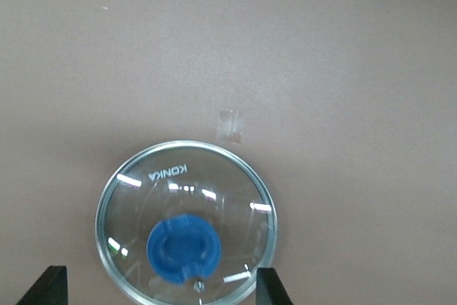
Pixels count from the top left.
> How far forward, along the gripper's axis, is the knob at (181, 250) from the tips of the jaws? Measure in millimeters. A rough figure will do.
135
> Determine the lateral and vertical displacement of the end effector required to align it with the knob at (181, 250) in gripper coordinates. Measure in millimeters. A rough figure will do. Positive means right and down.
(6, 41)
